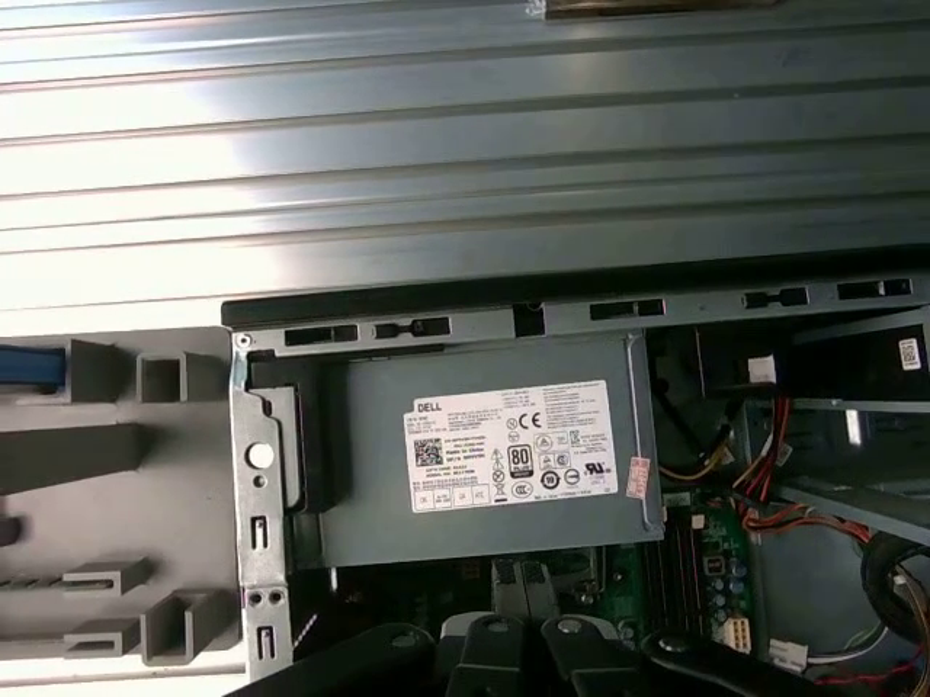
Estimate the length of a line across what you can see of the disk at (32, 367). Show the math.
True size ≈ 2.2 cm
Edges: (31, 387), (34, 348)
Size in pixels = √((34 - 31)² + (387 - 348)²) = 39 px
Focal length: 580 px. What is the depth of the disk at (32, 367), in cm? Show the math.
Depth = focal length × true size / size in pixels = 580 × 2.2 / 39 = 32.7 cm
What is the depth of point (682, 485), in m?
0.351
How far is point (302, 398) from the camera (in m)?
0.207
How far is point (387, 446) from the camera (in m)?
0.216
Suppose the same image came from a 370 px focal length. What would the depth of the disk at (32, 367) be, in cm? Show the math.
Depth = focal length × true size / size in pixels = 370 × 2.2 / 39 = 20.9 cm
